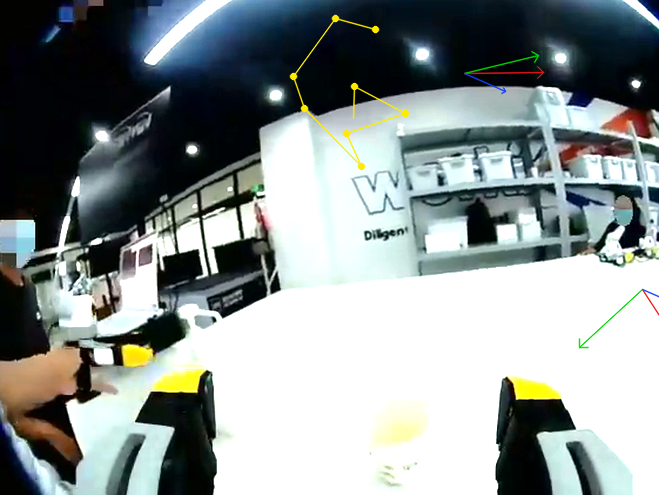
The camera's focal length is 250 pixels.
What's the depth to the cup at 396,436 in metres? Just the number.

0.15

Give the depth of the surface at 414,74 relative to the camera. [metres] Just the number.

2.54

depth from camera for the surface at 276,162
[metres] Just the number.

3.08

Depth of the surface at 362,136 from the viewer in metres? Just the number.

2.93

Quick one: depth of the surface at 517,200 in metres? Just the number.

2.32

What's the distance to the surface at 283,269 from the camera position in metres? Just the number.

3.18

